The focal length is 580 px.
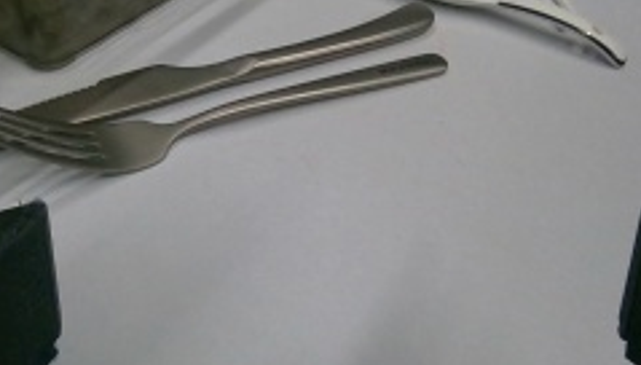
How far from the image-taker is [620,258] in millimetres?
211

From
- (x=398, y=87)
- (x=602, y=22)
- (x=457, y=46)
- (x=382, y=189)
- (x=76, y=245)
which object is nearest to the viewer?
(x=76, y=245)

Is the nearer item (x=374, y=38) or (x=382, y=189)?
(x=382, y=189)

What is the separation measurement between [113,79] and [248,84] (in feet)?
0.17

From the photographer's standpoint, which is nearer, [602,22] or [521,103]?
[521,103]

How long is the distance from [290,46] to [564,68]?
135 millimetres

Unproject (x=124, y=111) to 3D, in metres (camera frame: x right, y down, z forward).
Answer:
(-0.072, -0.026, 0.210)

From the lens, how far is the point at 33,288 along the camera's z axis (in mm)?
78

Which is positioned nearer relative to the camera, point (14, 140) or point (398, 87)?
point (14, 140)

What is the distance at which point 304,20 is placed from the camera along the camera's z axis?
27.4cm

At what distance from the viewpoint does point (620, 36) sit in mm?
317

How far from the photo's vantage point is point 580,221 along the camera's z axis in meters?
0.22

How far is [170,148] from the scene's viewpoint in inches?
8.05

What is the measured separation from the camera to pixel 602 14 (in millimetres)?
330

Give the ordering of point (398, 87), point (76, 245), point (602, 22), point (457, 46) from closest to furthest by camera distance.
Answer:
point (76, 245), point (398, 87), point (457, 46), point (602, 22)

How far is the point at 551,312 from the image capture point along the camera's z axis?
19.0 cm

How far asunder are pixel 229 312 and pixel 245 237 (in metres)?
0.03

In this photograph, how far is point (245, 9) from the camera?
0.27 meters

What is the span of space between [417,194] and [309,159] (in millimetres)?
41

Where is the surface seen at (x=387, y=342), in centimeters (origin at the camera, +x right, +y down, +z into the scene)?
(1.9, 4.7, 17.2)

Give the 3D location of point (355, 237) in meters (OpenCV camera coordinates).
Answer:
(0.011, 0.018, 0.195)

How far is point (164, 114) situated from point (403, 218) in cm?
9.6

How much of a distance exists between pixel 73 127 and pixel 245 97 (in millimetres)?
64
